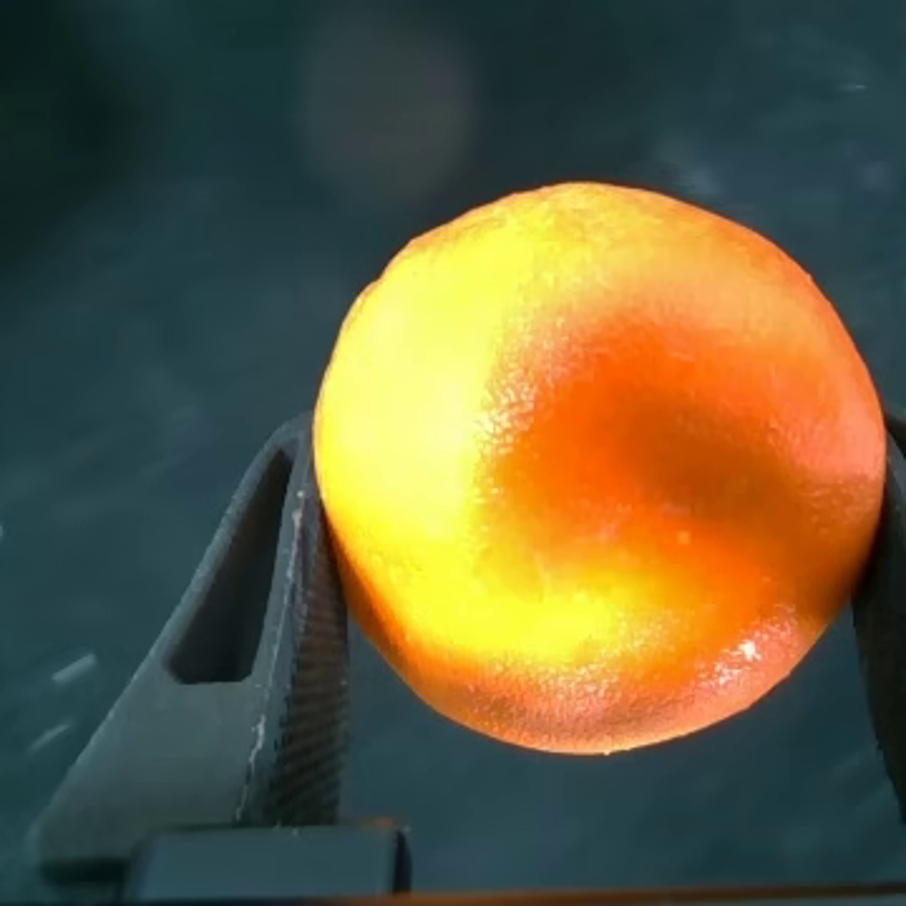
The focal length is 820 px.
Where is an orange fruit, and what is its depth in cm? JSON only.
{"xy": [602, 429], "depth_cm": 8.3}
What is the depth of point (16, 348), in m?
0.172
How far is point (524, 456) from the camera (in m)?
0.082
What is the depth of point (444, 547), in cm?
8.6
